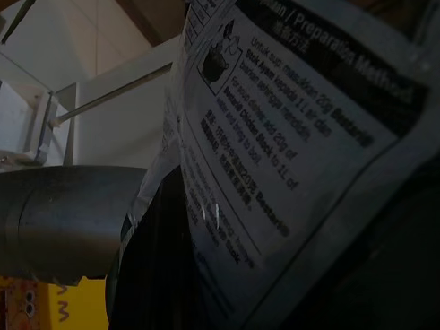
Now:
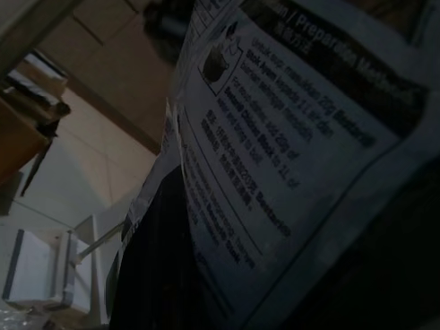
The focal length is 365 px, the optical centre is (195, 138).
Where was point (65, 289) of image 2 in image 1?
[40, 147]
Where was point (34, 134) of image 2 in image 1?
out of view
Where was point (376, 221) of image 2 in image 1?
on the gripper
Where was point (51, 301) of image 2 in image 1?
[24, 156]
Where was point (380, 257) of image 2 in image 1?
on the gripper
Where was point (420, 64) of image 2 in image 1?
on the gripper
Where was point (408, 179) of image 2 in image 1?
on the gripper
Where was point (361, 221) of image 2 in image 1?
on the gripper
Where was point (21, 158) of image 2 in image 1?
out of view
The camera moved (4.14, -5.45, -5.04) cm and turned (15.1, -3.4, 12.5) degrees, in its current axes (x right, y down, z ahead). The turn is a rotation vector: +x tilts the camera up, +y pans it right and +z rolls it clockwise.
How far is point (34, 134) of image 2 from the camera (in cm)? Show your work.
In image 1: out of view, so can't triangulate
Estimated depth ~ 95.0 cm
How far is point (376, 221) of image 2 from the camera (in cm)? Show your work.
In image 1: it moves with the camera, so can't triangulate
Estimated depth ~ 6.5 cm
